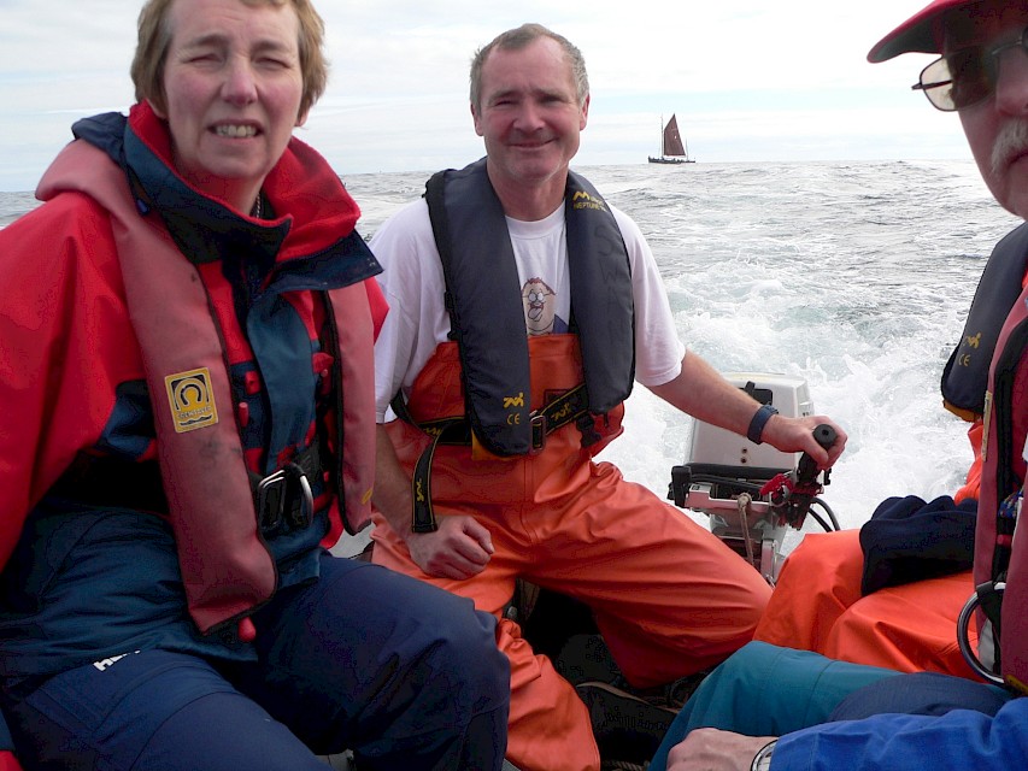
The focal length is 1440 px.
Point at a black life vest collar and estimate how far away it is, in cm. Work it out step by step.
Location: (505, 310)
Edge pixels: (483, 158), (529, 449)
Span in pixels = √((529 - 483)² + (449 - 158)²) = 295 px
Physical span ≈ 42.6 cm
Distance from the camera = focal length · physical span / span in pixels = 1440 · 42.6 / 295 = 207.9 cm
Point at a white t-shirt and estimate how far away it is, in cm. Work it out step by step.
Location: (538, 295)
Edge pixels: (386, 295), (665, 298)
Span in pixels = √((665 - 386)² + (298 - 295)²) = 279 px
Physical span ≈ 40.8 cm
Distance from the camera = focal length · physical span / span in pixels = 1440 · 40.8 / 279 = 210.6 cm
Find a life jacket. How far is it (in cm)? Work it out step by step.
Location: (206, 390)
Edge pixels: (137, 116), (271, 593)
Span in pixels = √((271 - 137)² + (593 - 116)²) = 495 px
Physical span ≈ 53.6 cm
Distance from the camera = focal length · physical span / span in pixels = 1440 · 53.6 / 495 = 155.9 cm
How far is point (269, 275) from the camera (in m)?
1.639
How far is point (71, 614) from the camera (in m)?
1.493
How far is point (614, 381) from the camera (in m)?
2.099
